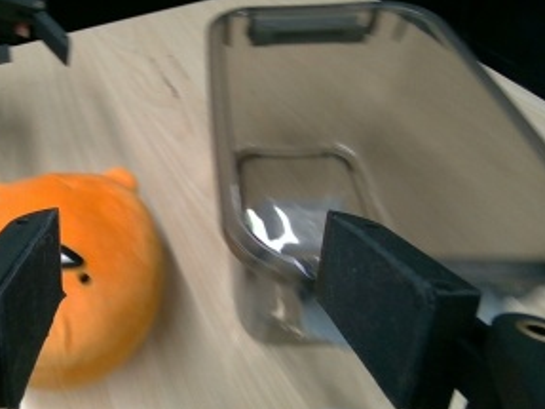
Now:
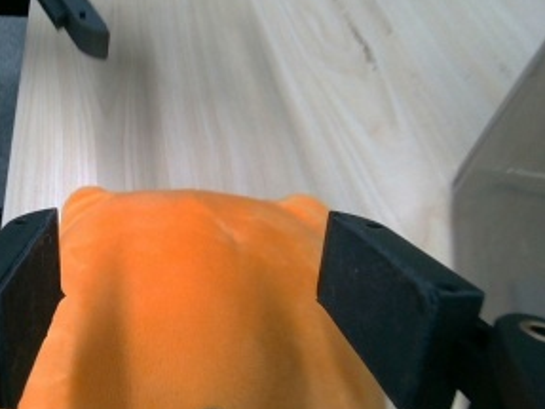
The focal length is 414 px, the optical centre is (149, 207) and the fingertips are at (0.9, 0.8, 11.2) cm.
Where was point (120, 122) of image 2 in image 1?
[16, 161]
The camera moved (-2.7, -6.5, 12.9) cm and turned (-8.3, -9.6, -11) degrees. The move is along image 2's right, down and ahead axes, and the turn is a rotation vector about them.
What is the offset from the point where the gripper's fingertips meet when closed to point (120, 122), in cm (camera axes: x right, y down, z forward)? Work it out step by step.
In image 1: (16, 161)
Lens distortion: small
Without the rotation = (16, 161) rotated by (8.3, 9.6, 11) degrees = (103, 84)
Parallax in y = 84 - 122 = -38 px
Pixels from centre = 84 - 207 = -123 px
Depth = (focal length × move down - pixels from centre × move ahead) / parallax = (414 × (-6.5) - (-123) × 12.9) / (-38) = (-2691 - (-1586.7)) / (-38) = -1104.3 / (-38) = 29.1 cm
Right of the camera = (x - centre x) × depth / focal length = (120 - 149) × 29.1 / 414 = -2.0 cm
Down from the camera = (y - centre y) × depth / focal length = (122 - 207) × 29.1 / 414 = -6.0 cm
From the fingertips = (right, down, depth) - fingertips = (-2.0, -6.0, 29.1) - (0.9, 0.8, 11.2) = (-2.9, -6.8, 17.9) cm
Would the fingertips close on that exact spot? no
